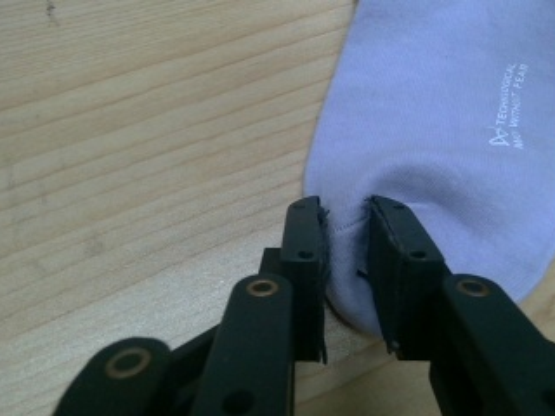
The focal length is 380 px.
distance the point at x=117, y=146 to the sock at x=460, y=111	12 centimetres
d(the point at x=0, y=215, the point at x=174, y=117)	6 centimetres
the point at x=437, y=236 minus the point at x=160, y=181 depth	-3 centimetres
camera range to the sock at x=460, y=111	12 centimetres
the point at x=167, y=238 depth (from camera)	12 centimetres
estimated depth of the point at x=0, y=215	12 centimetres
